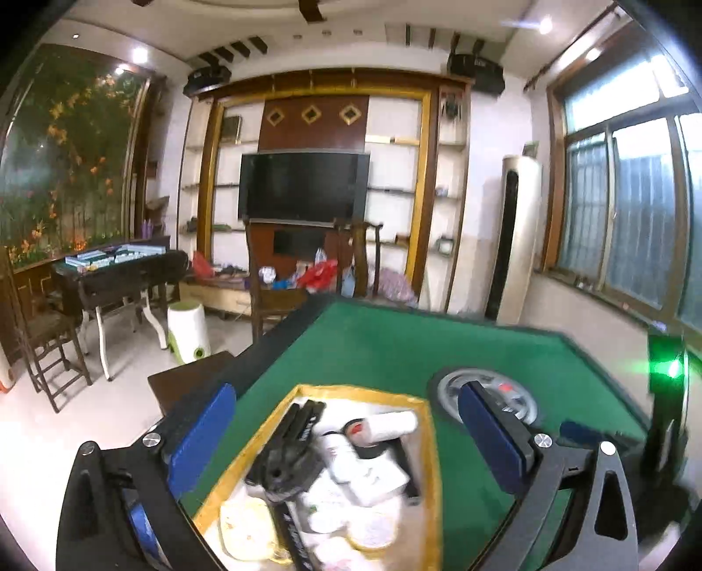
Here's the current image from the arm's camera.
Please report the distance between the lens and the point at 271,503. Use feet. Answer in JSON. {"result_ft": 0.6}
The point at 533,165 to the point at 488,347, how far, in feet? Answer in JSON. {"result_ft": 6.1}
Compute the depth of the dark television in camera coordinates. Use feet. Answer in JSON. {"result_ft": 7.4}
